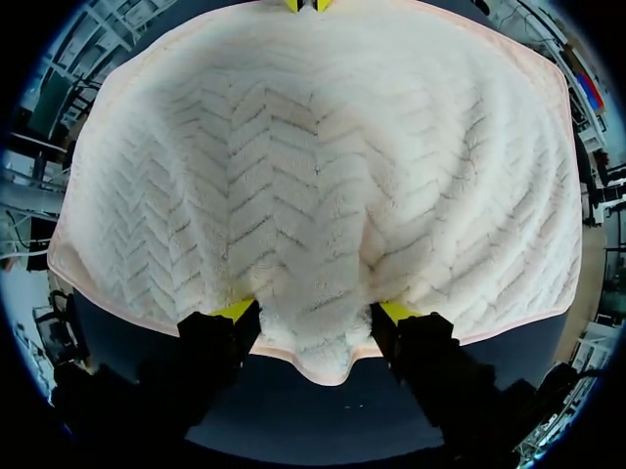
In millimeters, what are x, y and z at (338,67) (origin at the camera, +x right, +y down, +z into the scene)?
(15, -115, 111)

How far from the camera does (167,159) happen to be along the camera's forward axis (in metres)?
0.115

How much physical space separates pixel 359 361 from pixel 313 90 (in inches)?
6.60

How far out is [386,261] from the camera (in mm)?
99

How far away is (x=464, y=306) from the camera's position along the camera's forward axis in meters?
0.092

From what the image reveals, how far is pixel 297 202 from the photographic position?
10.4cm

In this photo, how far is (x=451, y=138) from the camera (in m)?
0.100

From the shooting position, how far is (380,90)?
106mm

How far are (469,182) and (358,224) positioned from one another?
7.6cm

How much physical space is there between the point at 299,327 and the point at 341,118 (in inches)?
4.60

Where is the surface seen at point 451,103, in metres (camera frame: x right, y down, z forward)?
(0.095, -0.091, 0.102)

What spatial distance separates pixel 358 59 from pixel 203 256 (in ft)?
0.562

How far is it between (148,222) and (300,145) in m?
0.123

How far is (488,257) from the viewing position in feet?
0.305

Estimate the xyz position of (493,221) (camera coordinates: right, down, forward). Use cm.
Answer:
(11.0, -0.7, 9.4)

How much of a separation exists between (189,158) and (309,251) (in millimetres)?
101

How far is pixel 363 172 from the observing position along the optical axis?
0.102 meters

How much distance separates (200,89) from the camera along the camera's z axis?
11.8 cm
